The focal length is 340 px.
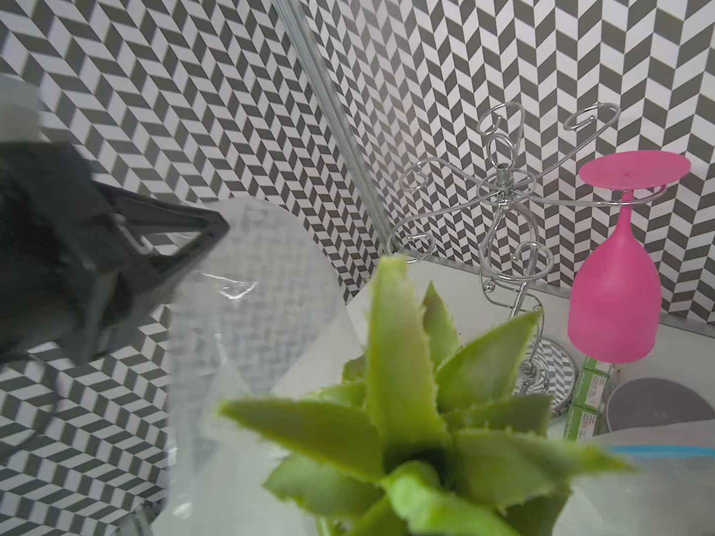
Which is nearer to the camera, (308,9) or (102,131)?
(102,131)

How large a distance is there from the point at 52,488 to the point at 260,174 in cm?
57.9

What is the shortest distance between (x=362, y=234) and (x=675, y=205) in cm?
62.1

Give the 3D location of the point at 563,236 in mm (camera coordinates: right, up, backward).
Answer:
(339, 48, -519)

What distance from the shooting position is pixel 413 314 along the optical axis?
67 millimetres

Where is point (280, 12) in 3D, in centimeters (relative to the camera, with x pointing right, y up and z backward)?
(-12.8, 41.2, -62.3)

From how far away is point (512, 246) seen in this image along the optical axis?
59.7cm

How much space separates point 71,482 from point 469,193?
80.6 centimetres

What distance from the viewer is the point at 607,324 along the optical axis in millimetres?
284

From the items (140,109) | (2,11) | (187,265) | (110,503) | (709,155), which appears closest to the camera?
(187,265)

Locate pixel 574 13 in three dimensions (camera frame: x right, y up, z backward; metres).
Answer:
(0.233, 0.254, -0.348)

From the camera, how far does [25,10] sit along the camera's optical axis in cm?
44.7

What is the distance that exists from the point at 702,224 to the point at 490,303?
0.332 metres

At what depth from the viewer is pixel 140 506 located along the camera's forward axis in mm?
659

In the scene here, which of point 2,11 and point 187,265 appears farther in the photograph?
point 2,11

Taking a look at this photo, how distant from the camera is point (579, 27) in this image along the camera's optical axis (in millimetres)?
351

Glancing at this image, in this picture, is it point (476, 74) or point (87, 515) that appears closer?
point (476, 74)

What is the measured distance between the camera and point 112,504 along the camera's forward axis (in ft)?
2.081

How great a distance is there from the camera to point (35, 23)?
17.87 inches

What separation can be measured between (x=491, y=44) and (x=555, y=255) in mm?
324

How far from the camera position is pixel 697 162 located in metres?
0.342

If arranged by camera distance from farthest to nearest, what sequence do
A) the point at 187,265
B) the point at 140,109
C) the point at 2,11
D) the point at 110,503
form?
1. the point at 110,503
2. the point at 140,109
3. the point at 2,11
4. the point at 187,265

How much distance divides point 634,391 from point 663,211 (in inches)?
8.57
